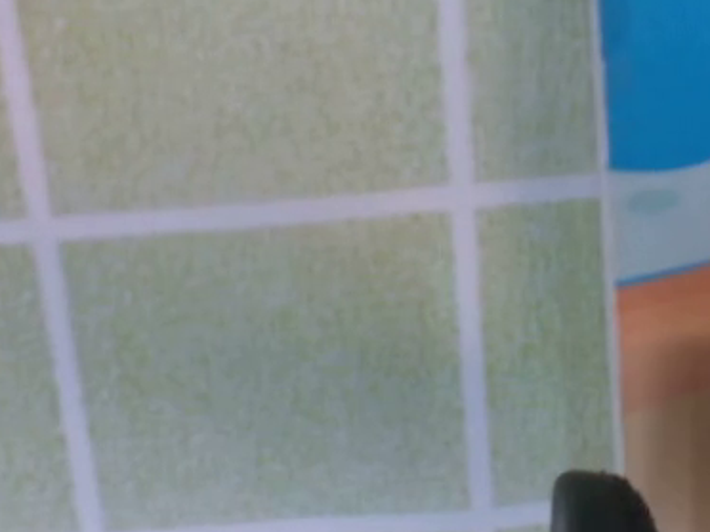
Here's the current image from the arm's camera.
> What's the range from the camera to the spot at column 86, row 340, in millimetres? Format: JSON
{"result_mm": 137}
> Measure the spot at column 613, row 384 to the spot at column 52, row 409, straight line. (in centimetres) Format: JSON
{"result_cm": 6.6}
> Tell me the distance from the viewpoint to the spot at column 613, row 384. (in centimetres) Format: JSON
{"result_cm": 13.0}
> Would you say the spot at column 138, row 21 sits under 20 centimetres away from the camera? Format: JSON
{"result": true}
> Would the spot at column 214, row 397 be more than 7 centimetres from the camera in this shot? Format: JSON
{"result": true}
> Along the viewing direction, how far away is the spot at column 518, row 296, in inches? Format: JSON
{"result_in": 5.2}
